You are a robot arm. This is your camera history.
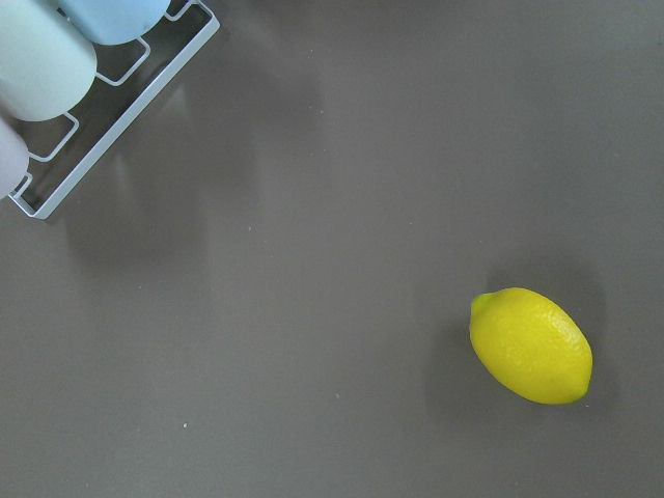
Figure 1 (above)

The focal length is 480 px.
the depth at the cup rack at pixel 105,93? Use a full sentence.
The estimated depth of the cup rack at pixel 105,93 from the camera is 412 mm.
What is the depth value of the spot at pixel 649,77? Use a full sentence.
The photo places the spot at pixel 649,77 at a depth of 368 mm.
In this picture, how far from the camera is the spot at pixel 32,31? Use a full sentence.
The spot at pixel 32,31 is at a depth of 288 mm.
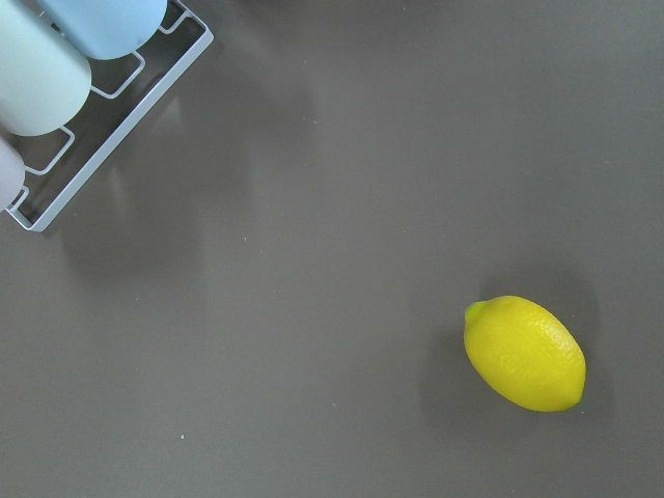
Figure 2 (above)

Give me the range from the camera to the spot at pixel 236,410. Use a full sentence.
Seen from the camera, the spot at pixel 236,410 lies at a depth of 384 mm.
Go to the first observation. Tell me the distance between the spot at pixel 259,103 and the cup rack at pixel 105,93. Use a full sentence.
The Euclidean distance from the spot at pixel 259,103 to the cup rack at pixel 105,93 measures 135 mm.
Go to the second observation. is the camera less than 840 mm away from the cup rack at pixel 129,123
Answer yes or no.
Yes
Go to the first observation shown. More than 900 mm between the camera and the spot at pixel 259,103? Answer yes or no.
No
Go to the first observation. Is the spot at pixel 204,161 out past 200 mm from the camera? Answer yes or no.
Yes
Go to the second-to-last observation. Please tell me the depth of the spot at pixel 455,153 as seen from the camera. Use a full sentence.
The range from the camera to the spot at pixel 455,153 is 379 mm.
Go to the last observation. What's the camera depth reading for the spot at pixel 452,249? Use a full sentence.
The camera is separated from the spot at pixel 452,249 by 376 mm.
